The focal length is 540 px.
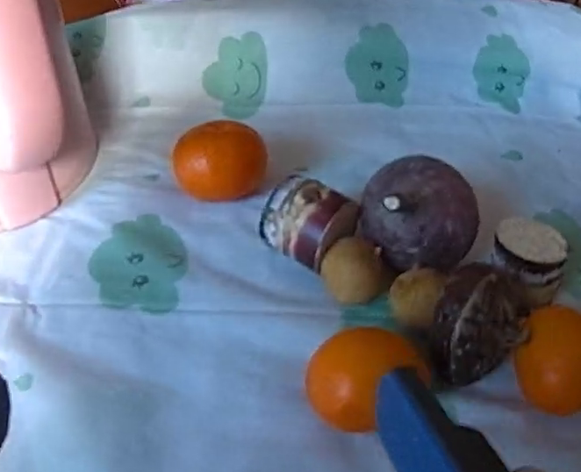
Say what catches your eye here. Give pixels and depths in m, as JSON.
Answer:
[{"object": "large purple fruit", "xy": [418, 210], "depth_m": 0.204}, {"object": "wrinkled dark fruit", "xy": [477, 322], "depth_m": 0.172}, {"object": "cloud-print tablecloth", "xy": [169, 422], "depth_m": 0.172}]

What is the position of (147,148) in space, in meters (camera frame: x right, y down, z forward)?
(-0.085, -0.053, 0.313)

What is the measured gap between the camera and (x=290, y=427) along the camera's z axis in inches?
6.83

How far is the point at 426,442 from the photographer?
0.088m

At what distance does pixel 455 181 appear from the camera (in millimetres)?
211

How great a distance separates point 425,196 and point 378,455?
98 mm

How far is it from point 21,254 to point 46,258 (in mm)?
15

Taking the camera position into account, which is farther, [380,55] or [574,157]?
[380,55]

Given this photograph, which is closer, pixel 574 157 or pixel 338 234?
pixel 338 234

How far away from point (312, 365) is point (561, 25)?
347mm

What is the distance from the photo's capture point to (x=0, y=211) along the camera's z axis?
24.5 centimetres

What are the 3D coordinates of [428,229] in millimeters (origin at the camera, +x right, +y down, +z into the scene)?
(54, -2, 205)

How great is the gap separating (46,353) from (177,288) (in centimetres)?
6.1

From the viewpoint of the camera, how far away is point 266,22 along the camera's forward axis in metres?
0.350

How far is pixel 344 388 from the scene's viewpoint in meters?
0.158

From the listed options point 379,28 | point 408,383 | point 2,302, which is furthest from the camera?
point 379,28

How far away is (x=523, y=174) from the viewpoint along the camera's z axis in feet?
0.972

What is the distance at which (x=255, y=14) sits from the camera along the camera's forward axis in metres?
0.352
